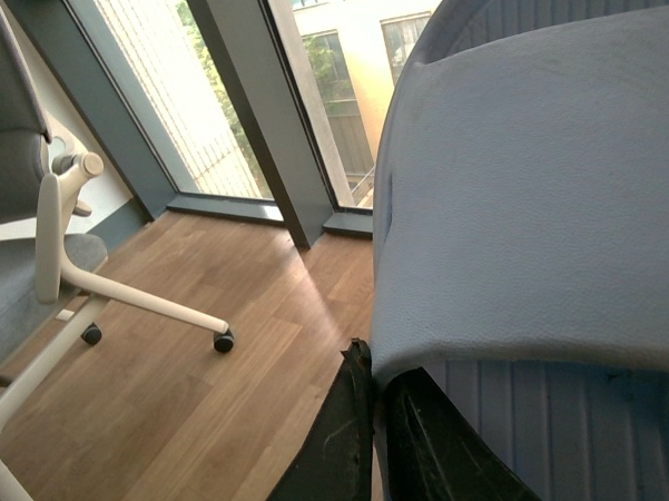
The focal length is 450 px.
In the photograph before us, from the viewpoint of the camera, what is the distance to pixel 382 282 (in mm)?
89

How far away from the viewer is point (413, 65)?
128mm

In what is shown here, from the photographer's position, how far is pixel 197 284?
1301mm

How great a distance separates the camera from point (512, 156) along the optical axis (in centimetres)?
8.1

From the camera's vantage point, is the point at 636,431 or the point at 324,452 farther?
the point at 636,431

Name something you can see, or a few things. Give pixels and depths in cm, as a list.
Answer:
- white-framed office chair [45, 242]: 64.9 cm

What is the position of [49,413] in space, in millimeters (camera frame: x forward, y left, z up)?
(1024, 669, -383)

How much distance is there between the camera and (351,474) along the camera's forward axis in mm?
61

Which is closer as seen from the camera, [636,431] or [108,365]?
[636,431]

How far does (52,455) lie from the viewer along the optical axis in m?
0.92

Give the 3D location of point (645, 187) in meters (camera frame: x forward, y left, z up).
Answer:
(0.067, -0.047, 0.010)

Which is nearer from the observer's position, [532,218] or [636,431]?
[532,218]

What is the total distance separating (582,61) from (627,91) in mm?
14

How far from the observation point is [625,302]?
6.1cm

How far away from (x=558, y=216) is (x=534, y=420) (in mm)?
72

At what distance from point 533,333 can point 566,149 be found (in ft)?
0.11

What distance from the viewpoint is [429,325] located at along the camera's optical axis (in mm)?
75
